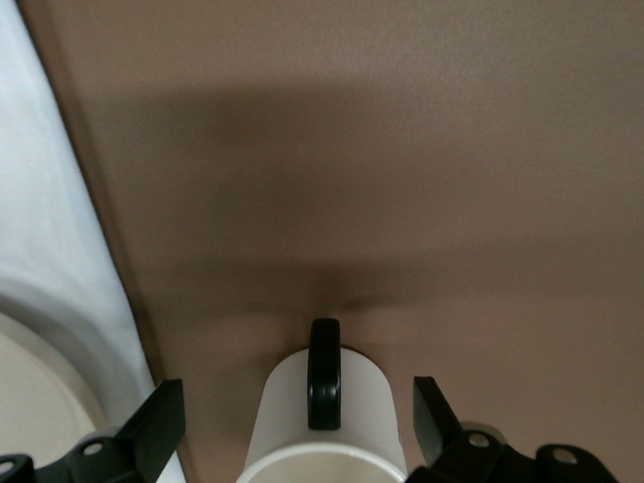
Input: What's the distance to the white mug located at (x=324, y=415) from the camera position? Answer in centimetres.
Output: About 19.1 centimetres
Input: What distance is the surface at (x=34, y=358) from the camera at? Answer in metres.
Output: About 0.240 metres
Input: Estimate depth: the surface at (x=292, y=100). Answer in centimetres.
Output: About 20.4 centimetres
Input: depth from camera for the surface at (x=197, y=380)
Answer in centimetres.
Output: About 27.3 centimetres
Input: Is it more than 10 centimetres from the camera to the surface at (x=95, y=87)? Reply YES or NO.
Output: YES
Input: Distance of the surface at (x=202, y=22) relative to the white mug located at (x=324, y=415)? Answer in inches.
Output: About 8.0 inches
